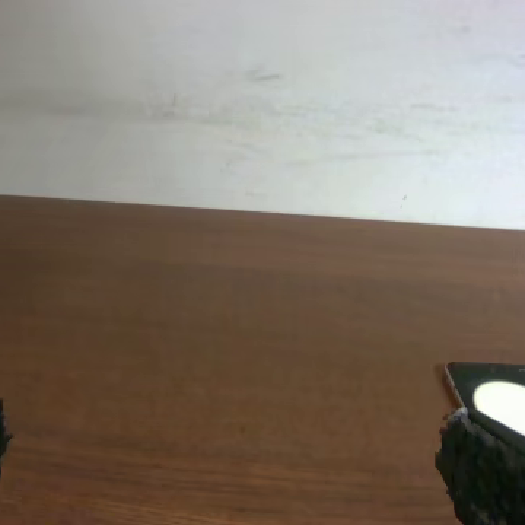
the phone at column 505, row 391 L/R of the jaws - Right.
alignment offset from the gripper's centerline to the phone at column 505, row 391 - 19.6 cm right; 15.9 cm down.
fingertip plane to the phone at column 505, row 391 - 19.3 cm.
